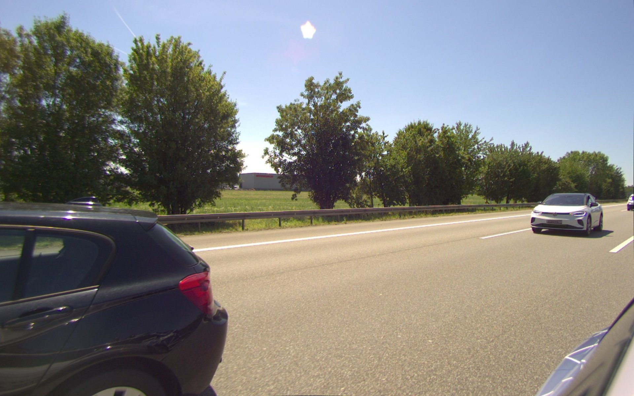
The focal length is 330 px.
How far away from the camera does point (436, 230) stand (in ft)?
44.2

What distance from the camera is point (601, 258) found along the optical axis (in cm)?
754

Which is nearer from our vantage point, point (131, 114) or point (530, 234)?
point (530, 234)

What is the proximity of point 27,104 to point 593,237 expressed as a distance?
71.7 ft

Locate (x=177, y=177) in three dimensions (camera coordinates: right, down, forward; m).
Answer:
(-6.44, -0.78, 15.63)

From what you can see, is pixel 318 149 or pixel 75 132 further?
pixel 318 149

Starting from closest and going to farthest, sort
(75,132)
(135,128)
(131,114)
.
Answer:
(75,132) < (131,114) < (135,128)

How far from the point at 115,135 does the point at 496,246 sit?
55.1ft

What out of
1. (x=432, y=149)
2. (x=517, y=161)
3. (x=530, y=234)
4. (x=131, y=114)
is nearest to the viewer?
(x=530, y=234)

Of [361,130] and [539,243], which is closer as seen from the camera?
[539,243]

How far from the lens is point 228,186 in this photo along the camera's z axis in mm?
19535

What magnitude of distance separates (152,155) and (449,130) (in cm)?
2857

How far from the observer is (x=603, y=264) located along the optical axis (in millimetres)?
6941

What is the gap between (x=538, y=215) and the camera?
13369 millimetres

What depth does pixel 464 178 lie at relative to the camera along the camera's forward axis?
38.7 meters

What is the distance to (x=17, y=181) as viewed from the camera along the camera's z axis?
41.4 ft

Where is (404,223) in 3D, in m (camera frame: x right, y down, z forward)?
(4.63, 1.43, 16.62)

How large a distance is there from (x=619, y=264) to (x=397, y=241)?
16.8 feet

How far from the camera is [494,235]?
11531mm

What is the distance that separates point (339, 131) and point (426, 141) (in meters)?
11.6

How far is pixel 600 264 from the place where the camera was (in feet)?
22.9

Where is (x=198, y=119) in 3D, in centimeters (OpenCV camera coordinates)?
(-555, -348, 1589)

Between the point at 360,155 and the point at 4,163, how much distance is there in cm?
2051
